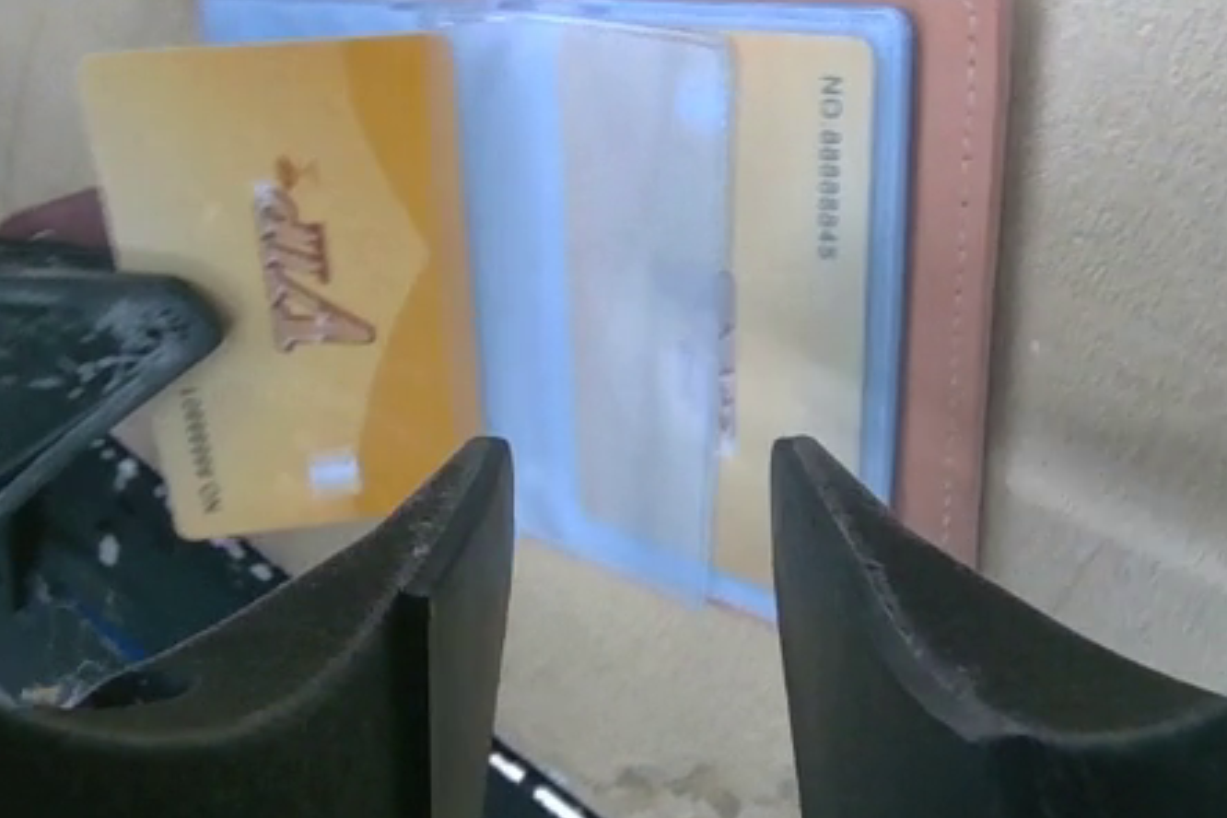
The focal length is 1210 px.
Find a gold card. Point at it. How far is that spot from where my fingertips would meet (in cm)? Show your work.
Where the fingertips would meet: pixel (639, 460), depth ≈ 15.0 cm
Gold card: pixel (274, 150), depth ≈ 18.3 cm
Ahead = object depth - fingertip depth = 18.3 - 15.0 = 3.3 cm
Right of the fingertips ≈ -5.6 cm
Down from the fingertips ≈ -4.4 cm
Distance = √(ahead² + right² + down²) = √(3.3² + (-5.6)² + (-4.4)²) = 7.8 cm
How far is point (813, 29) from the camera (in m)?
0.158
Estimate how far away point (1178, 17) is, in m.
0.137
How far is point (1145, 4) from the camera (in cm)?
13.9
